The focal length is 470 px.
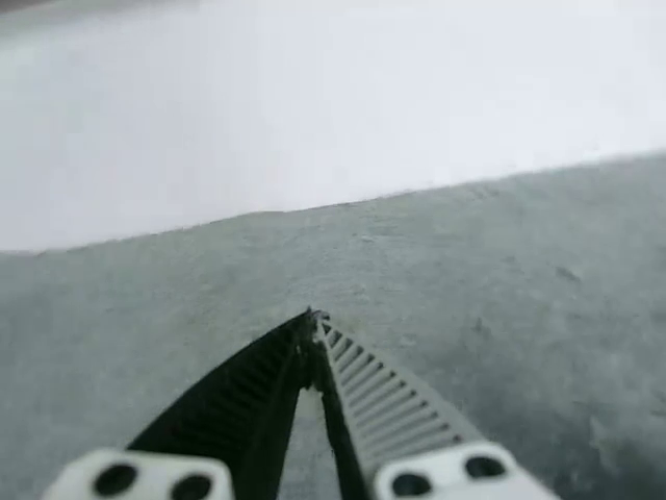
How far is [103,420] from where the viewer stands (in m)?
0.28

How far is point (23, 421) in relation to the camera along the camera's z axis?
0.29 m

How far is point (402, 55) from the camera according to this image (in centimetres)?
39.2

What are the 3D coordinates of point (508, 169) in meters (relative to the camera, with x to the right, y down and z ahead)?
(0.164, -0.076, 0.441)

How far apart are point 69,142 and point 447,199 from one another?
356 mm

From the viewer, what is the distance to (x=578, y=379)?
24.2cm

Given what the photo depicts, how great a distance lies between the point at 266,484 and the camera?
8.8 centimetres

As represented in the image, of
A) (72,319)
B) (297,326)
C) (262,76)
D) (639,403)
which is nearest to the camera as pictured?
(297,326)

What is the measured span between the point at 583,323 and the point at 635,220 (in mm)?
130

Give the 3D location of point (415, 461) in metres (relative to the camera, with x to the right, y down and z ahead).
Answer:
(0.013, 0.034, 0.076)

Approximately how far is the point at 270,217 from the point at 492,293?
0.763ft

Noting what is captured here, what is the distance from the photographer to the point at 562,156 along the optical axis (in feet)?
1.42

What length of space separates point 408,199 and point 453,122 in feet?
0.26

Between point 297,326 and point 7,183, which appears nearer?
point 297,326

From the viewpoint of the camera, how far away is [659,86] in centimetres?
39.8

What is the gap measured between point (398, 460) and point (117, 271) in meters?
0.40

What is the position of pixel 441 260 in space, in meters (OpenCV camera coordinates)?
(0.081, 0.008, 0.351)

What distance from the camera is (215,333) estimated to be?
324 mm

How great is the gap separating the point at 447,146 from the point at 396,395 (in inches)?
14.53

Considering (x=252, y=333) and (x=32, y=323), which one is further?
(x=32, y=323)

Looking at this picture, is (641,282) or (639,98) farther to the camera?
(639,98)

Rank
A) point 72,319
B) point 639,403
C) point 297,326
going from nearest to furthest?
point 297,326 < point 639,403 < point 72,319

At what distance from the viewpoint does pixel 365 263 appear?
1.199ft
